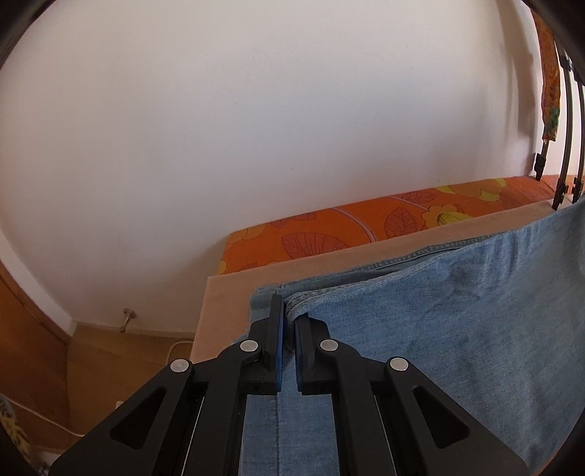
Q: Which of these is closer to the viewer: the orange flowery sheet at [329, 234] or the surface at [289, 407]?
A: surface at [289, 407]
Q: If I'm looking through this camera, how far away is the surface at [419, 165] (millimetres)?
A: 251
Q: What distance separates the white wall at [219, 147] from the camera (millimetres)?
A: 249
